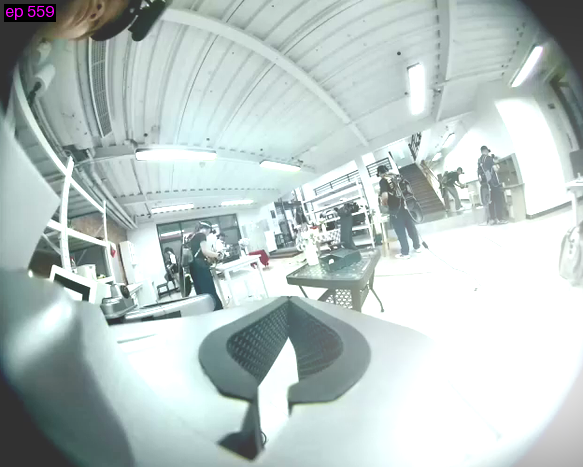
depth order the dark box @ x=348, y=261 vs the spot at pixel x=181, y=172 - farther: The spot at pixel x=181, y=172
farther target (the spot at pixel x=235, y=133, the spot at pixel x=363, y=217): The spot at pixel x=363, y=217
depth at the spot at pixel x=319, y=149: 3.37 metres
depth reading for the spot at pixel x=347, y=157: 3.84 metres
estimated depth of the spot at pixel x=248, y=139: 2.33 metres
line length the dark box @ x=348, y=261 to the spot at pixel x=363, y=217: 3.37 metres
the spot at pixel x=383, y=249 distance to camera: 3.00 metres
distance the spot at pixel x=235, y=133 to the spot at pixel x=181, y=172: 1.62 metres
